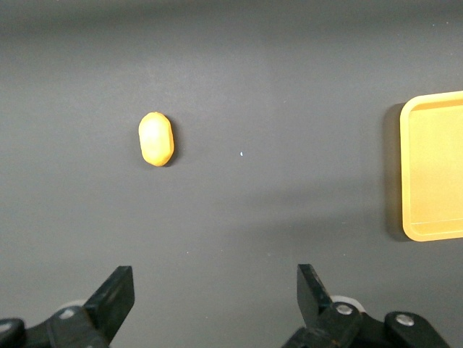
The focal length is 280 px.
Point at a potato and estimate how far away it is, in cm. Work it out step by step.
Location: (155, 139)
Edge pixels: (152, 111), (160, 166)
Size in pixels = sqrt((160 - 152)^2 + (166 - 111)^2) = 56 px
Real size ≈ 9.4 cm
Depth = focal length * real size / size in pixels = 280 * 9.4 / 56 = 47.0 cm
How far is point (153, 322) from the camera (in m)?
0.576
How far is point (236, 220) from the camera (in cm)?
54.2
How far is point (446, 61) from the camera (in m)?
0.497
